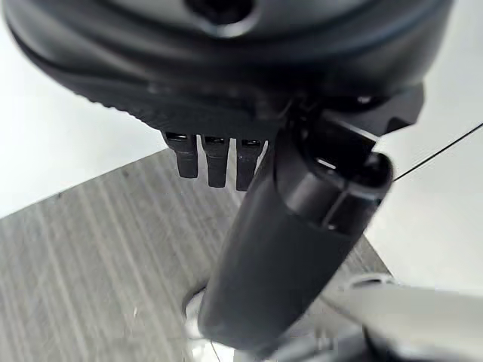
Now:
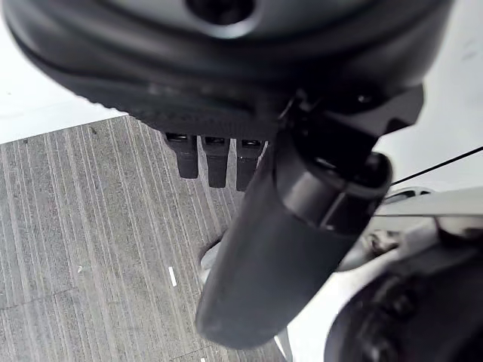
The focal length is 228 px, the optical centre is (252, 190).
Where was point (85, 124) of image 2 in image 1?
[116, 168]
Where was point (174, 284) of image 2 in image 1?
hidden
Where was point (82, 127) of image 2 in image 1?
[114, 172]
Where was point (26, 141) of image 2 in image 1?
[59, 196]
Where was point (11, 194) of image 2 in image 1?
[52, 249]
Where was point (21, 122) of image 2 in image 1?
[56, 176]
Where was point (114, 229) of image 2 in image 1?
[162, 263]
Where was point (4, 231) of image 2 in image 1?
[50, 289]
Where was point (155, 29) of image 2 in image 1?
on the gripper
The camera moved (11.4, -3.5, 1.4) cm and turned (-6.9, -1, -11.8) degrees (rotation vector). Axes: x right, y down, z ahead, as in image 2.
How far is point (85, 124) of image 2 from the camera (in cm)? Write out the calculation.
In image 1: (116, 168)
Lens distortion: small
With the camera's turn undone = (116, 168) rotated by (6.9, 1, 11.8) degrees = (128, 113)
Parallax in x = 128 - 85 = 43 px
Pixels from centre = 128 - 252 = -124 px
Depth = (focal length * move right - pixels from centre * move ahead) / parallax = (228 * 11.4 - (-124) * 1.4) / 43 = (2599.2 - (-173.6)) / 43 = 2772.8 / 43 = 64.5 cm
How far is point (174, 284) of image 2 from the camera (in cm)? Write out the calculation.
In image 1: hidden, so can't triangulate
Depth by eye: about 60.2 cm
